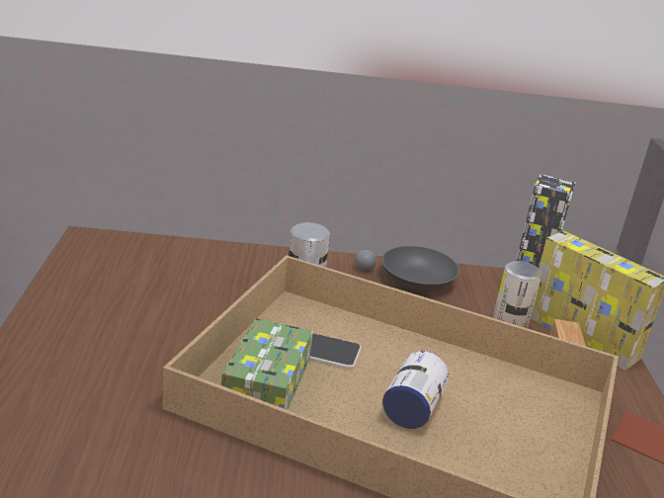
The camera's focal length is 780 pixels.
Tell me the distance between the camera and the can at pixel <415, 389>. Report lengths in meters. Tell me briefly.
Somewhere near 1.13 m.
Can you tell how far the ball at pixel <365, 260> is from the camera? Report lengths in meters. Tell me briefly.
About 1.56 m from the camera.
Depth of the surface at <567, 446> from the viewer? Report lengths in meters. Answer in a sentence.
It's about 1.17 m away.
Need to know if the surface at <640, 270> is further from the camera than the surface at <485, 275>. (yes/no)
No
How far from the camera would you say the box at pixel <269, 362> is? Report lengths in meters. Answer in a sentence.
I'd say 1.17 m.
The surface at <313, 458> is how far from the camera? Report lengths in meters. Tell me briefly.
1.07 m, roughly.
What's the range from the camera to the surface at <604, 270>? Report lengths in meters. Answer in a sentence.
That's 1.35 m.
